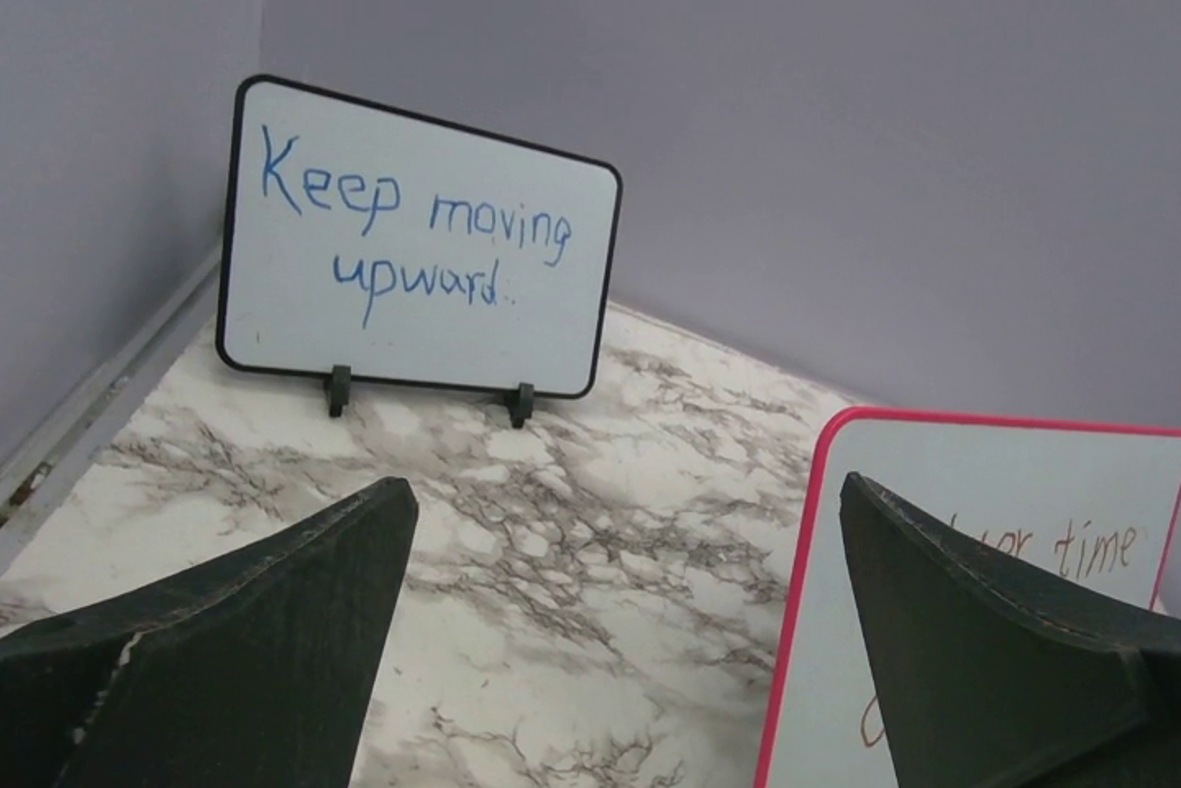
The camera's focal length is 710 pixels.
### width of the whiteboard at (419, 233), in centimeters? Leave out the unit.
20.5

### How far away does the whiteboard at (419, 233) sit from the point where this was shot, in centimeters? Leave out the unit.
55.3

